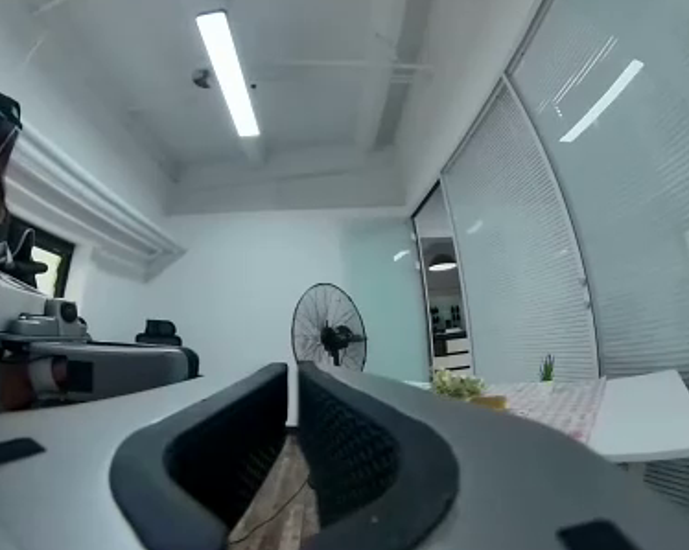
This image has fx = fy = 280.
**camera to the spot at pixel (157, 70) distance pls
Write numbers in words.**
One hundred seventy-six centimetres.

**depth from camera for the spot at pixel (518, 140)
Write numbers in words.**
One hundred thirty-eight centimetres.

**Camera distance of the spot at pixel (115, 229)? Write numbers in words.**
Two hundred eleven centimetres.

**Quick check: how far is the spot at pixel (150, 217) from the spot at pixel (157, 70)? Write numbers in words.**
One hundred seventy centimetres.

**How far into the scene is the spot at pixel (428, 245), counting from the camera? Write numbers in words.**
Three hundred fifty-six centimetres.

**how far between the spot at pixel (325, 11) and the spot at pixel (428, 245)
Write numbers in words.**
Two hundred eighty-three centimetres.

